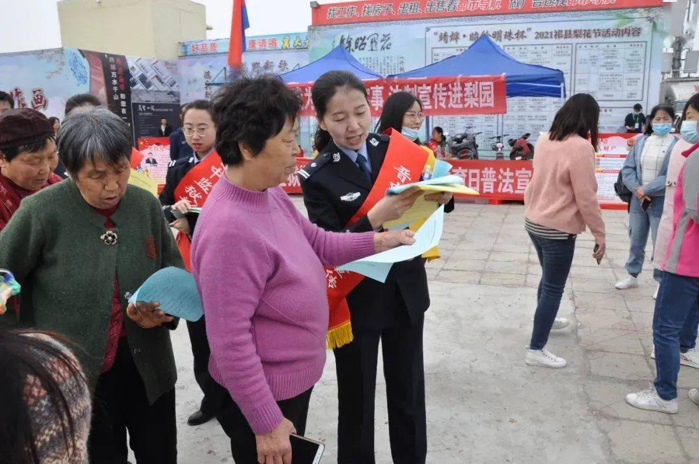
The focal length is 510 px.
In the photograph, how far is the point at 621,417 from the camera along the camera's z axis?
2.60 metres

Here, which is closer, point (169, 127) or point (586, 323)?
point (586, 323)

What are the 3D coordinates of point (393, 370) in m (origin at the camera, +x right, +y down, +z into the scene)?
(0.17, 0.54, 1.99)

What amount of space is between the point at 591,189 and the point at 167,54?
19.3m

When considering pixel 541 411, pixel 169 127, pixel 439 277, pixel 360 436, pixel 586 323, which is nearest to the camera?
pixel 360 436

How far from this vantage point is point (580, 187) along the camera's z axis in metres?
2.93

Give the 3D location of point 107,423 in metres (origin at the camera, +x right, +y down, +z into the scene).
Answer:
(-0.75, 0.59, 1.59)

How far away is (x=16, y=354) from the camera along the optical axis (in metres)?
0.61

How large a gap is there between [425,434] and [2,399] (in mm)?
1751

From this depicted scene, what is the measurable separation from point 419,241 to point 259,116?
0.63 meters

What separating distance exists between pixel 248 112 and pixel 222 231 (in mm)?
296

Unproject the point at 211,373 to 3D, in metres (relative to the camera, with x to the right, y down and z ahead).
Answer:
(-0.38, 0.38, 1.39)

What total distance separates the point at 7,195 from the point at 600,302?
4105 mm

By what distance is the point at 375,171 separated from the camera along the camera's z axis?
75.9 inches

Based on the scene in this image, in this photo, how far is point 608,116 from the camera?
37.2ft

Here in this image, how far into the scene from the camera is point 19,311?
1.56 meters

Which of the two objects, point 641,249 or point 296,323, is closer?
point 296,323

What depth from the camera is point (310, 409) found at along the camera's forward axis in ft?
9.06

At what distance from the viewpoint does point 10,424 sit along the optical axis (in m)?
0.57

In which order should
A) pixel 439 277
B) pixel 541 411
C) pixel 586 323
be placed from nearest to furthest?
pixel 541 411 → pixel 586 323 → pixel 439 277

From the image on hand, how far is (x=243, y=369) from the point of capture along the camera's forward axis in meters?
1.19

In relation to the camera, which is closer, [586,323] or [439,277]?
[586,323]

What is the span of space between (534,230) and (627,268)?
1.96 metres
